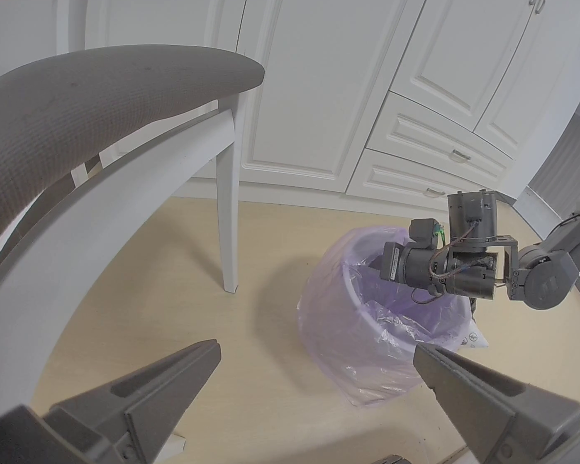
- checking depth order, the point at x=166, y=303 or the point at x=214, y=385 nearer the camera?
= point at x=214, y=385
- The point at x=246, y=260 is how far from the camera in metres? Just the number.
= 0.56
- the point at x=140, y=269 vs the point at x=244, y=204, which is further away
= point at x=244, y=204
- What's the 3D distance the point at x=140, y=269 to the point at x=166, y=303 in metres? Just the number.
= 0.12
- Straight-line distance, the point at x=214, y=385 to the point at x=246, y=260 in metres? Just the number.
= 0.30
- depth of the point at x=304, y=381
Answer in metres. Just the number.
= 0.37
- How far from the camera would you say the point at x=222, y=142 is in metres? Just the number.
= 0.22
